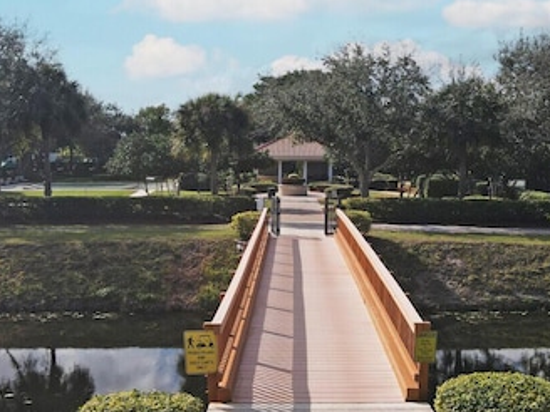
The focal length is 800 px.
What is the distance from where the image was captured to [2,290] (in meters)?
21.0

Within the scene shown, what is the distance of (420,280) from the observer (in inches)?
866

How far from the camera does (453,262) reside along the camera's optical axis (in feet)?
74.0

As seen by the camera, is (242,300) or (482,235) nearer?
(242,300)

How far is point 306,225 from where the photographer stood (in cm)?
2674

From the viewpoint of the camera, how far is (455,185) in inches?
1503

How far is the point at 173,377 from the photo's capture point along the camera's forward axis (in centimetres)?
1448

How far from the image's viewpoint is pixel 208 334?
31.3 ft

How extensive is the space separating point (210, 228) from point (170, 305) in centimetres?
589

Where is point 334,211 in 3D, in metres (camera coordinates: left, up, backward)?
(-1.89, -0.19, -25.39)

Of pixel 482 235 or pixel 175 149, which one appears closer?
pixel 482 235

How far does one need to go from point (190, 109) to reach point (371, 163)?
910 cm

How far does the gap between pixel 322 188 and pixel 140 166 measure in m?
10.9

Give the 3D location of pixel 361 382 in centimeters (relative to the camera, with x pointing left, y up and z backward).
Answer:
(-117, -239, -1080)

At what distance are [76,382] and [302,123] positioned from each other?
18415mm

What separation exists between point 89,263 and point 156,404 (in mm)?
14391

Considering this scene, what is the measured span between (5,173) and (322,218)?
35972 millimetres

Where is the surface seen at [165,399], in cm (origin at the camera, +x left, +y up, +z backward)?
(118, -208, -860)

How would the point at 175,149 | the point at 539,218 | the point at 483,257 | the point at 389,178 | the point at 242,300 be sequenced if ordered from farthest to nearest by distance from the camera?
the point at 389,178 > the point at 175,149 > the point at 539,218 > the point at 483,257 > the point at 242,300

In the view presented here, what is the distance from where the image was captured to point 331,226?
25488 millimetres

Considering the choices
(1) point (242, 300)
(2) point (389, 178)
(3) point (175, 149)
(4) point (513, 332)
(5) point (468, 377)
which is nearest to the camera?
(5) point (468, 377)

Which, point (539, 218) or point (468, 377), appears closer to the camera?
point (468, 377)

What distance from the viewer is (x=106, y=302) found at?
20.7 meters
